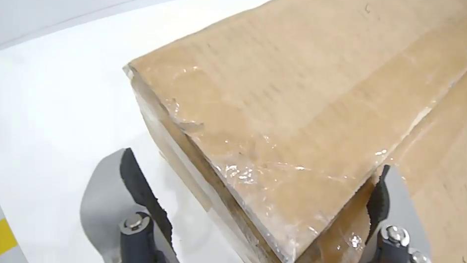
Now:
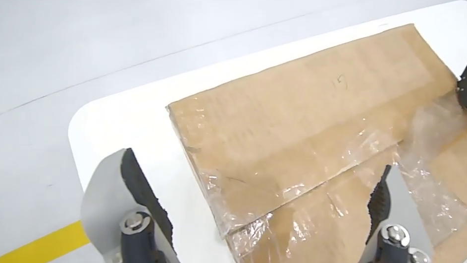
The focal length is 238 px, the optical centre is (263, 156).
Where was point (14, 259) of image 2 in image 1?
out of view
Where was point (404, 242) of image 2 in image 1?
on the gripper
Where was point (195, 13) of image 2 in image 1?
out of view
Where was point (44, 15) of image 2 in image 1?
out of view
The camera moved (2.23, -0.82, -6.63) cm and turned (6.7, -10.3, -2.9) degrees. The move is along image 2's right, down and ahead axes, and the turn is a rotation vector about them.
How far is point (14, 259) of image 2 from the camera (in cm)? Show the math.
Same point in image 1: out of view, so can't triangulate
Depth by eye ≈ 79.5 cm
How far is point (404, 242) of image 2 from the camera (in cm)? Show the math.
Same point in image 1: it moves with the camera, so can't triangulate
Depth by eye ≈ 8.0 cm
